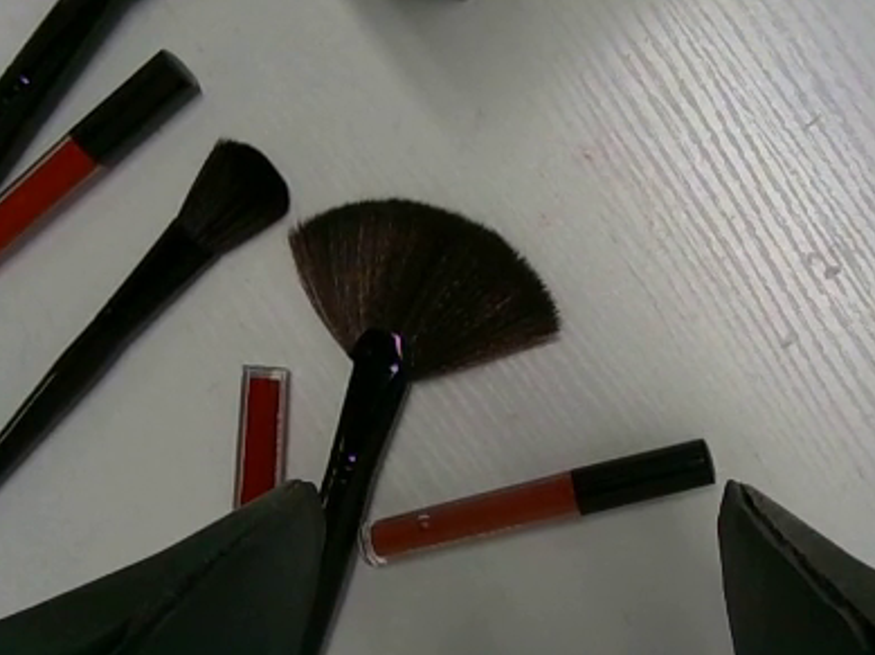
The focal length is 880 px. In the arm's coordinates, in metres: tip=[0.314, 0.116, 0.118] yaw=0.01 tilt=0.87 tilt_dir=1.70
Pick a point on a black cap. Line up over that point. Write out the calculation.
Black cap: pixel (644, 476)
Spot straight below the gripper: (585, 456)
Gap right in the image: about 0.017 m
Gap up in the image: about -0.004 m
Image right, in the arm's axes = (cos(yaw), sin(yaw)) = (cos(0.01), sin(0.01)) = (1.000, 0.010)
Image up, in the arm's axes = (-sin(yaw), cos(yaw)) = (-0.010, 1.000)
Move = gap right * image right + gap up * image up = 0.017 * (1.000, 0.010) + (-0.004) * (-0.010, 1.000) = (0.017, -0.004) m
Target = tip + move = (0.314, 0.116) + (0.017, -0.004) = (0.331, 0.112) m
Distance to move = sqrt(0.017^2 + (-0.004)^2) = 0.017 m
Lined up already (within 0.02 m)? 0.017 < 0.02, so yes
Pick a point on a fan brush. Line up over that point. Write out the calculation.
Fan brush: pixel (417, 289)
Spot straight below the gripper: (585, 456)
Gap right in the image: about -0.049 m
Gap up in the image: about 0.047 m
Image right, in the arm's axes = (cos(yaw), sin(yaw)) = (cos(0.01), sin(0.01)) = (1.000, 0.010)
Image up, in the arm's axes = (-sin(yaw), cos(yaw)) = (-0.010, 1.000)
Move = gap right * image right + gap up * image up = -0.049 * (1.000, 0.010) + 0.047 * (-0.010, 1.000) = (-0.049, 0.047) m
Target = tip + move = (0.314, 0.116) + (-0.049, 0.047) = (0.265, 0.163) m
Distance to move = sqrt((-0.049)^2 + 0.047^2) = 0.068 m
Lined up already (within 0.02 m)? 0.068 >= 0.02, so no
